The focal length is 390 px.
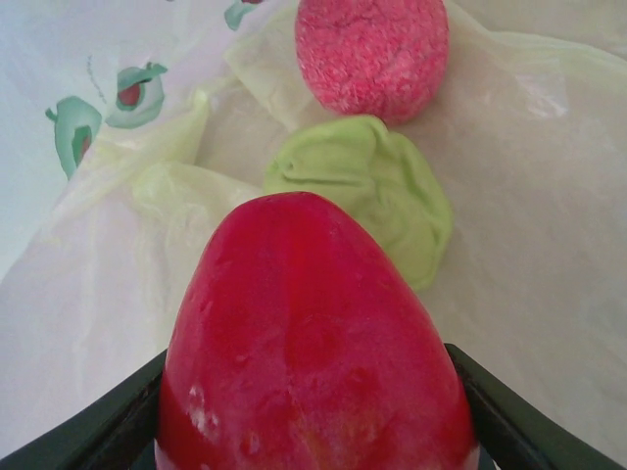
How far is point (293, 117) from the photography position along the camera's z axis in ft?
0.648

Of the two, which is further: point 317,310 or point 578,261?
point 578,261

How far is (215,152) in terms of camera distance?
221 mm

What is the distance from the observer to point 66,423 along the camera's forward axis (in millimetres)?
62

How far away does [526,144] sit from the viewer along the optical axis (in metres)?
0.144

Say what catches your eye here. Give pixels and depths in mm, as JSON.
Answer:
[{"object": "pinkish-red fruit", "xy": [372, 49], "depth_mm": 133}, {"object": "red apple", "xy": [313, 343], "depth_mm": 70}]

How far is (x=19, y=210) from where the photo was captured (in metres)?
0.326

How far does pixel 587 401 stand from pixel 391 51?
12.7 cm

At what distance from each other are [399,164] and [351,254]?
0.056m

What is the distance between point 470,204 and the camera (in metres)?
0.147

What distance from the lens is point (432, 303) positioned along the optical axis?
143 mm

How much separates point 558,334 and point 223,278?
10.8 cm

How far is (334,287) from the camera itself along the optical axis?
0.253 ft

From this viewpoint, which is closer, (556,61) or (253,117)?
(556,61)

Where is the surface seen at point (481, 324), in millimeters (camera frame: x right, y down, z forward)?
(59, 32, 133)

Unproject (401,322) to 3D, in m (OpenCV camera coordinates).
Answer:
(0.018, 0.018, 0.076)

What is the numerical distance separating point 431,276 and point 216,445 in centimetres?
8.6

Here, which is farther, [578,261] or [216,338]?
[578,261]
